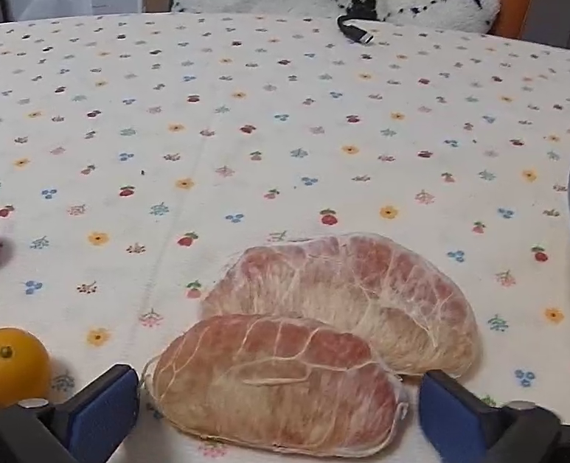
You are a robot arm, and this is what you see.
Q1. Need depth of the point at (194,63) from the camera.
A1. 0.341 m

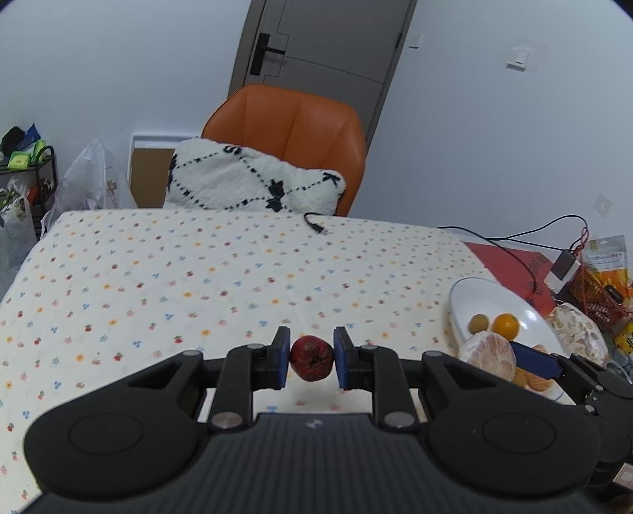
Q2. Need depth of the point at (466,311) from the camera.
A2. 0.344 m

